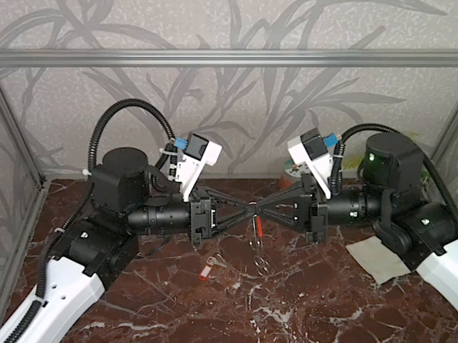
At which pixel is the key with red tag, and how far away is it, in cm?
(211, 262), 105.0 cm
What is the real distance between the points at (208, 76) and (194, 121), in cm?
14.4
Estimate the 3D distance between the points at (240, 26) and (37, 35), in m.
0.470
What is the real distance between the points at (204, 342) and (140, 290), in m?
0.206
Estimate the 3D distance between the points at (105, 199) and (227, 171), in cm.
79.1
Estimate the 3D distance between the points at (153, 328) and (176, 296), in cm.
9.3
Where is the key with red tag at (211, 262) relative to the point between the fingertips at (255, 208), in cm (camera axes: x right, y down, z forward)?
-7.1, 13.4, 43.7
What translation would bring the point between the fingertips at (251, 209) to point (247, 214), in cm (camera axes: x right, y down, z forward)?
-0.7, 0.7, -0.9
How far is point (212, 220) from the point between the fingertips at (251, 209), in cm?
6.4
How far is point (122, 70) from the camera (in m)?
1.020
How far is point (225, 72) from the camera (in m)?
1.031
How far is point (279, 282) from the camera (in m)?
1.014
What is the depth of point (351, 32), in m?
0.954
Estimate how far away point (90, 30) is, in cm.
93.7
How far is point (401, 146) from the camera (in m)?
0.519
